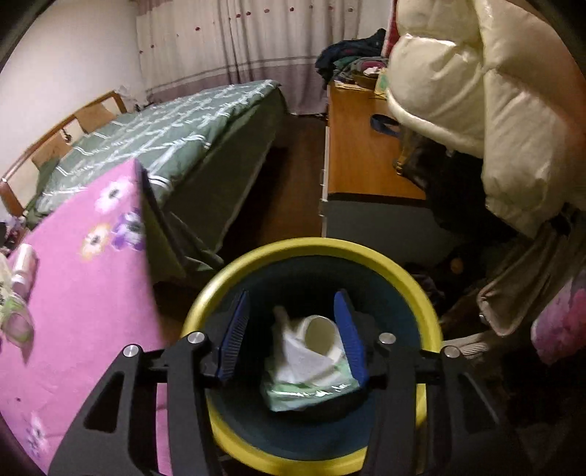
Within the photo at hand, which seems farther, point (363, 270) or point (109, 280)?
point (363, 270)

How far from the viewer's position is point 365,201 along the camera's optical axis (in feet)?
1.633

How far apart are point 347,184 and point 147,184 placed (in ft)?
1.450

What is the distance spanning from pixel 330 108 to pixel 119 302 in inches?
44.19

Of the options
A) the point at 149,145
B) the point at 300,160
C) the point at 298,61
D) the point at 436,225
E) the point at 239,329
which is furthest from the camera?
the point at 298,61

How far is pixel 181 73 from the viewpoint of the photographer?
2112 millimetres

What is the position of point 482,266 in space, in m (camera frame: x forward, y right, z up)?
(0.303, 0.356, -0.050)

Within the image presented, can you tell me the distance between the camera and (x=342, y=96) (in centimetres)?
113.5

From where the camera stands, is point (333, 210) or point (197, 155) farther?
point (197, 155)

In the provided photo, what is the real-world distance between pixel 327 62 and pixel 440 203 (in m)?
1.948

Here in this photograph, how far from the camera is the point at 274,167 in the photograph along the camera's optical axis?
172.6cm

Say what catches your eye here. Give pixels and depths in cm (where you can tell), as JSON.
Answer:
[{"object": "white cloth", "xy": [302, 357]}, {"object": "bin", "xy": [395, 269], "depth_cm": 20.8}]

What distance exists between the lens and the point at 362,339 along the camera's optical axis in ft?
0.255

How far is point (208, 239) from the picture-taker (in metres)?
0.813

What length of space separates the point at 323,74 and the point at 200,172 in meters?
1.670

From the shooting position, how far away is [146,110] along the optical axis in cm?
183.1

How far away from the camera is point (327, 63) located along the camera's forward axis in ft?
4.999

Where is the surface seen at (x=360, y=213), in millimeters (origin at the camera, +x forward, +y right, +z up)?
(521, 168, 63)
